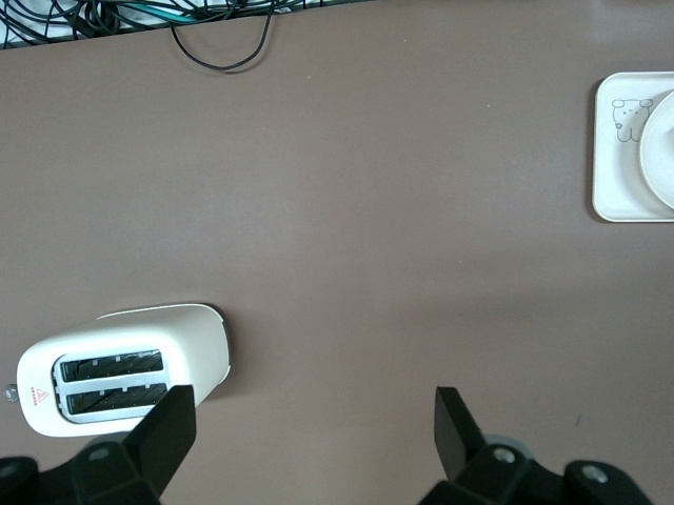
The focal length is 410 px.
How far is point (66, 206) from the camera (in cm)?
64.6
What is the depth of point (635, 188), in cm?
61.7
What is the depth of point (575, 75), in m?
0.61
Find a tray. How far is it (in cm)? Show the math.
Pixel: (616, 158)
Edge pixels: (633, 73), (633, 221)
Apparent size = 221 − 73 = 148 px
Physical size ≈ 22.3 cm
Distance from the camera = focal length × physical size / apparent size = 410 × 22.3 / 148 = 61.8 cm
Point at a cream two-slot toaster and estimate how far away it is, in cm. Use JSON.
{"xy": [127, 368], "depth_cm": 51.9}
